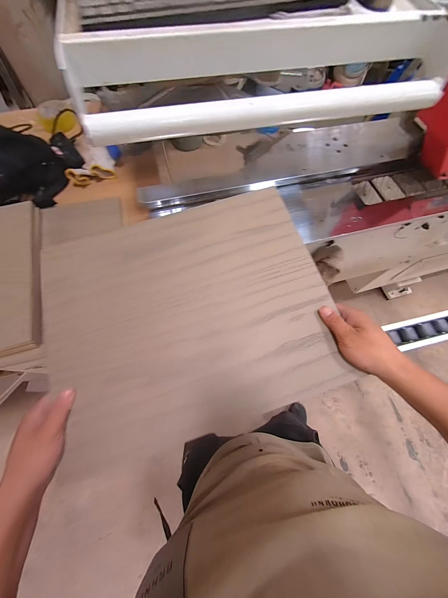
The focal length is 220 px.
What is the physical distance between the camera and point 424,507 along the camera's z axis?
1072 mm

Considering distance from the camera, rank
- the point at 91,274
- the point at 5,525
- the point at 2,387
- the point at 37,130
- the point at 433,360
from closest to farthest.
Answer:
the point at 5,525
the point at 91,274
the point at 37,130
the point at 2,387
the point at 433,360

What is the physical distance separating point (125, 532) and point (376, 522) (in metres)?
1.297

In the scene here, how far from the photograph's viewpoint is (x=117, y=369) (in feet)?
1.062

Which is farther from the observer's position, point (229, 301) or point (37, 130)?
point (37, 130)

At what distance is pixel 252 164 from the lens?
58.2 centimetres

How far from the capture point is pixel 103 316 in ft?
1.153

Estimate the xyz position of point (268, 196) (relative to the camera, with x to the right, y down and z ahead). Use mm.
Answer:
(84, -193, 415)

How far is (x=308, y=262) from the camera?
0.369 meters

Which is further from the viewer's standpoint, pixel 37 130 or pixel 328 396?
pixel 328 396

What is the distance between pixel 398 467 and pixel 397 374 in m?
1.354

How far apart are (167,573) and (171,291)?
0.315 metres

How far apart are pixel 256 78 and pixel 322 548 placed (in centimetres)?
104.0

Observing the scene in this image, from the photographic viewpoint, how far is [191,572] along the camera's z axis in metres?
0.194

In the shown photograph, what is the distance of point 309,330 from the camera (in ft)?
1.108

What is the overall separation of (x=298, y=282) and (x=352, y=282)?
1.146m

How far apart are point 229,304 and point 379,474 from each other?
1.427 m

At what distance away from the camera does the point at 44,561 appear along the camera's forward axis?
945mm

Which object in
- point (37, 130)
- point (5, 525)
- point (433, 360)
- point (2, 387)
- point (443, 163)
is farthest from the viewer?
point (433, 360)

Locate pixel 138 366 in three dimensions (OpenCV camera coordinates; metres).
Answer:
(-0.126, 0.100, 0.326)

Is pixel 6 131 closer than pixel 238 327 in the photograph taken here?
No

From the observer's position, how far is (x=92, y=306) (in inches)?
14.08

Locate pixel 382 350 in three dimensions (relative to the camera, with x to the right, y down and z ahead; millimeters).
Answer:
(209, 68, 291)
